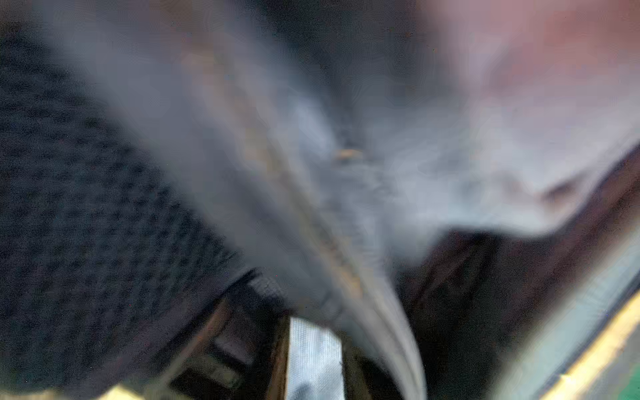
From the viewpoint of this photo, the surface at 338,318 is 3 inches away.
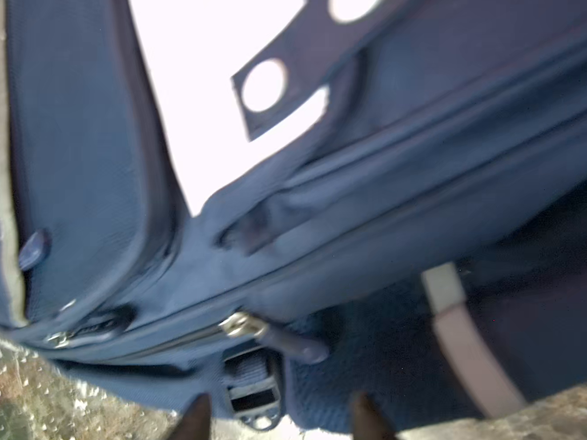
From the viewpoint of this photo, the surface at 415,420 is 4 inches away.
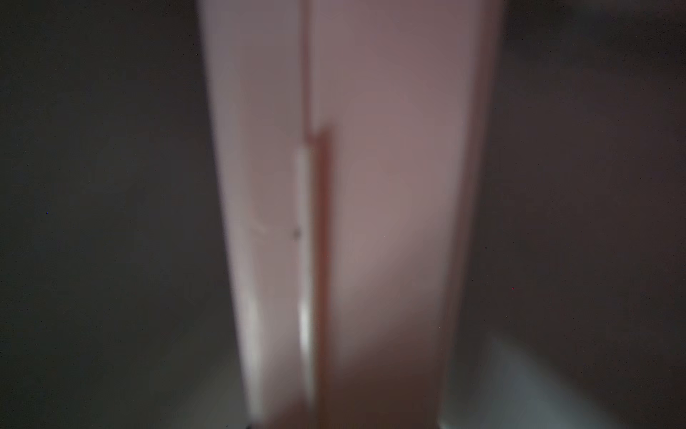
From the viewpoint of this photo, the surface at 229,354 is 3 inches away.
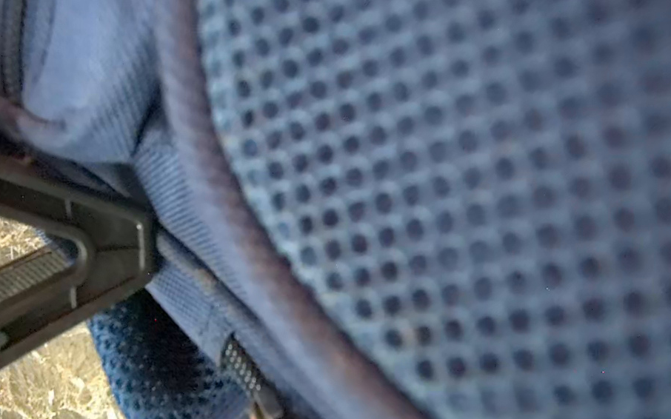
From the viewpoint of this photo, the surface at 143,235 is 4 inches away.
